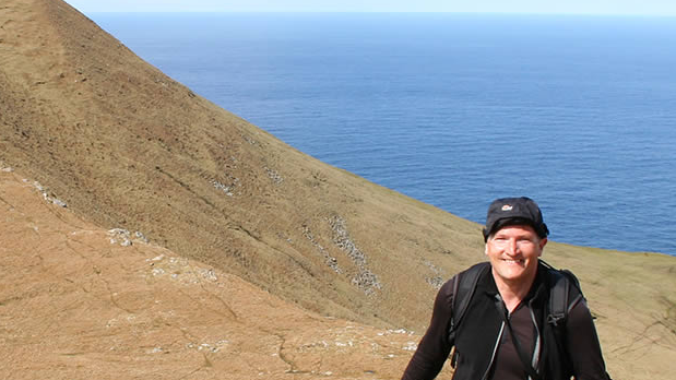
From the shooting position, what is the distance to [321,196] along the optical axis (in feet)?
195

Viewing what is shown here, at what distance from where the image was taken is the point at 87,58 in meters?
59.3

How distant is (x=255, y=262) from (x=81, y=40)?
27228mm

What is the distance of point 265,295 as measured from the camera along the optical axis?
94.2ft

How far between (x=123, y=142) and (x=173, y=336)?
1115 inches

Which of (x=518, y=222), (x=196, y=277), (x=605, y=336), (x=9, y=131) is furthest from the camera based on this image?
(x=605, y=336)

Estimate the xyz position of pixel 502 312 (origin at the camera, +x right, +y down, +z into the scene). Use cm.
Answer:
(102, 77, 575)

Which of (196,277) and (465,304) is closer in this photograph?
(465,304)

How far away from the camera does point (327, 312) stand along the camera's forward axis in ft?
123

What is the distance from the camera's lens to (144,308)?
25724 mm

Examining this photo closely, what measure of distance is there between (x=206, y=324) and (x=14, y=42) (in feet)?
130

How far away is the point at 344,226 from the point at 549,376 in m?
50.4

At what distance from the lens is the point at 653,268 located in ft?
242

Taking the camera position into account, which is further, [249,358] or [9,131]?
[9,131]

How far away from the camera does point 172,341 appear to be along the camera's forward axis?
951 inches

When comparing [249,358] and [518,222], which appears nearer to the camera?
[518,222]

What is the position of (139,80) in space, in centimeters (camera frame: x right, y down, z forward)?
(-1323, -723, 6061)

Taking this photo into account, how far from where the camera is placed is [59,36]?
196 ft

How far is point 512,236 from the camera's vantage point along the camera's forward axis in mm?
5591

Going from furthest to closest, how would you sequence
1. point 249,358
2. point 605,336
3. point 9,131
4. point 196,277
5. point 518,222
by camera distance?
point 605,336, point 9,131, point 196,277, point 249,358, point 518,222

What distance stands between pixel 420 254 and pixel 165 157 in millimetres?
16927

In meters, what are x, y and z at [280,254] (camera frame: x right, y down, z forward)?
(-2.91, 3.25, 45.26)

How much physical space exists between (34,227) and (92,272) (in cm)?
360
